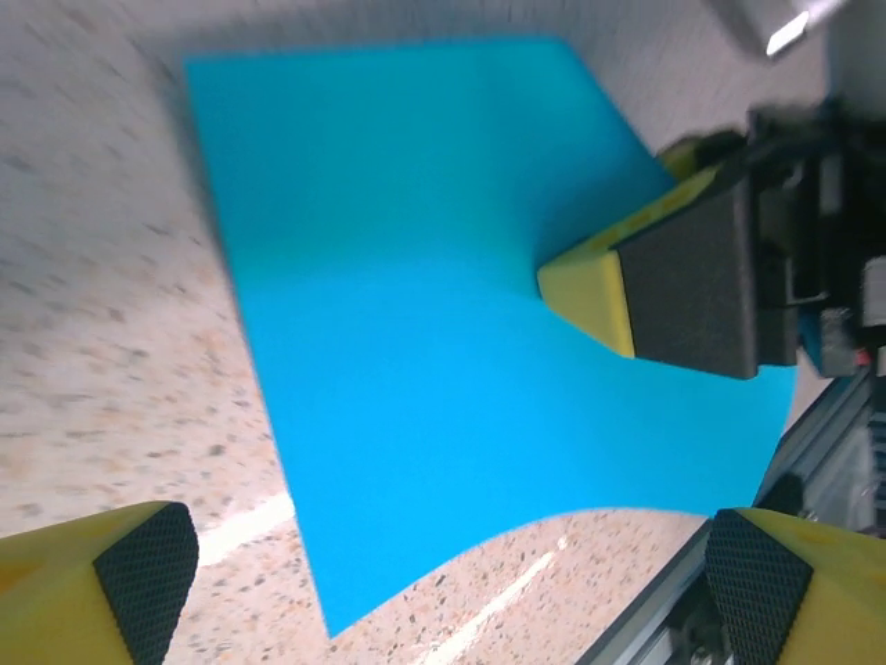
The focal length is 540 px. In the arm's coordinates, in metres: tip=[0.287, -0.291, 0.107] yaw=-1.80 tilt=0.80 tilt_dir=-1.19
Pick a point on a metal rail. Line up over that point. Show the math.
Metal rail: at (651, 637)
Where the gripper would land: (251, 428)
Gap right in the picture ≈ 0.242 m
Gap up in the picture ≈ -0.164 m
Picture right, in the arm's axes = (cos(yaw), sin(yaw)) = (cos(-1.80), sin(-1.80)) = (-0.227, -0.974)
Picture up, in the arm's axes = (-sin(yaw), cos(yaw)) = (0.974, -0.227)
Move = gap right × picture right + gap up × picture up = 0.242 × (-0.227, -0.974) + (-0.164) × (0.974, -0.227) = (-0.215, -0.198) m
New position = tip + move = (0.287, -0.291) + (-0.215, -0.198) = (0.072, -0.489) m
Distance to move = √((-0.215)² + (-0.198)²) = 0.292 m
Lined up already (within 0.02 m)? 0.292 ≥ 0.02, so no
